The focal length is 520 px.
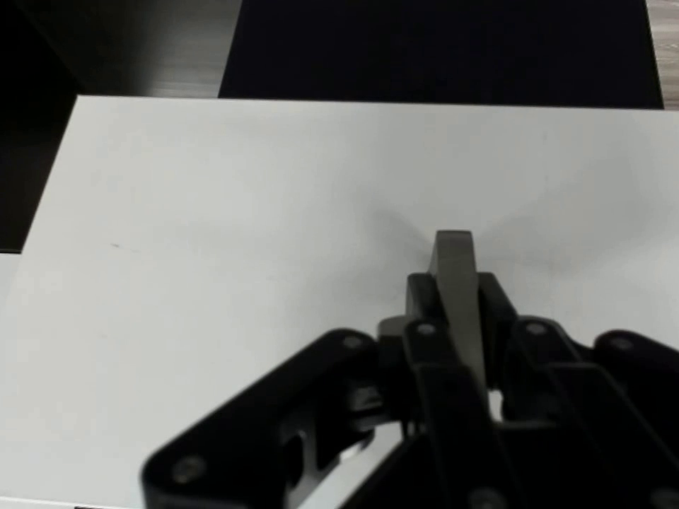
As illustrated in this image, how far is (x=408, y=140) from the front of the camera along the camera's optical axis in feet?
0.747

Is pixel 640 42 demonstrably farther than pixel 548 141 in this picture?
Yes

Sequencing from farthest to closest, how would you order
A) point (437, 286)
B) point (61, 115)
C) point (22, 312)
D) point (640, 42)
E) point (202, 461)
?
point (61, 115) → point (640, 42) → point (22, 312) → point (437, 286) → point (202, 461)

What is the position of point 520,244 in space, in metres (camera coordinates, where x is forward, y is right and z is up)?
(0.206, 0.073, 0.004)

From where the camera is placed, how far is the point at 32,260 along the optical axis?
216 mm

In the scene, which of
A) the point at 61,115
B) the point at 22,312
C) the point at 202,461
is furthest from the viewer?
the point at 61,115

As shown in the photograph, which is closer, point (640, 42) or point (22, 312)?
point (22, 312)

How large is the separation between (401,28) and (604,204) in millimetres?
253

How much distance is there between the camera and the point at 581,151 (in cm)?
22.1

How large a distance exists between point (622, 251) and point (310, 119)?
0.468ft

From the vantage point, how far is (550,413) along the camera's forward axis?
0.100 meters

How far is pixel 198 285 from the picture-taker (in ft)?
0.677

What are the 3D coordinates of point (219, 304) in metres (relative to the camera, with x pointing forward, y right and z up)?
(0.202, -0.046, -0.019)

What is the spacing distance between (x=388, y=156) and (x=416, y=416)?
147 mm

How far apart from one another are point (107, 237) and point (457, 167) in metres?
0.149

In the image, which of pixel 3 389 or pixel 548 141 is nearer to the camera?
pixel 3 389

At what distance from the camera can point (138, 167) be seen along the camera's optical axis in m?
0.230

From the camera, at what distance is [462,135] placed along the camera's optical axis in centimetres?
22.7

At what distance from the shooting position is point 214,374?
19.1 cm

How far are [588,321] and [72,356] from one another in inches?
7.64

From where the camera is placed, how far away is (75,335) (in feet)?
0.658

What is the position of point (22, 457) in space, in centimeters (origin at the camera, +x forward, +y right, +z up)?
(18.2, -10.8, -7.0)

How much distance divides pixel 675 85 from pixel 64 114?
6.845 ft
